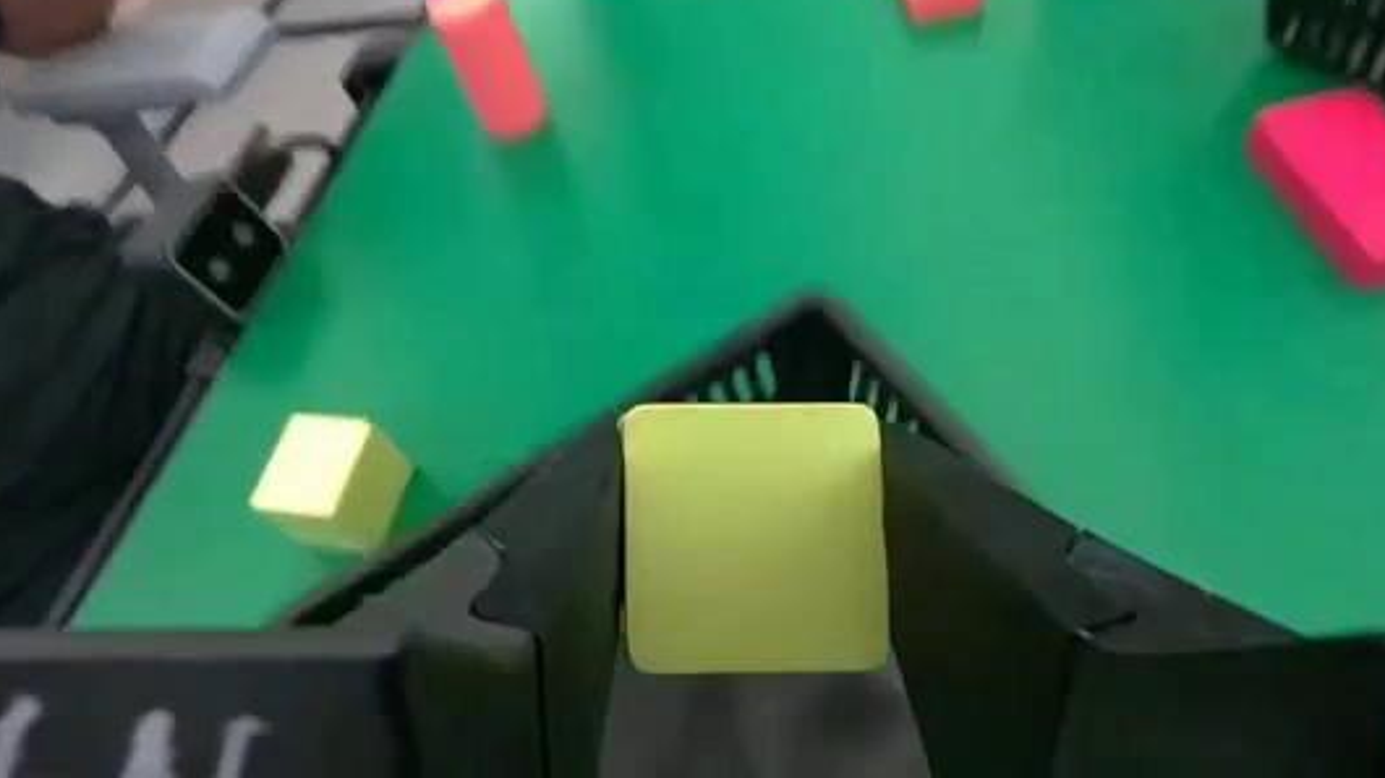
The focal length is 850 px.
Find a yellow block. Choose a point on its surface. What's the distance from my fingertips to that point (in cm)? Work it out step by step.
Where the fingertips would meet: pixel (742, 455), depth ≈ 10.9 cm
Yellow block: pixel (756, 557), depth ≈ 9.2 cm
Forward = object depth - fingertip depth = 9.2 - 10.9 = -1.7 cm
Right of the fingertips ≈ 0.0 cm
Down from the fingertips ≈ 0.8 cm
Straight-line distance = √(forward² + right² + down²) = √((-1.7)² + 0.0² + 0.8²) = 1.9 cm
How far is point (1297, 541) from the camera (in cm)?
19.3
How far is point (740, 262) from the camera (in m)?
0.294
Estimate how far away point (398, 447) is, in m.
0.286
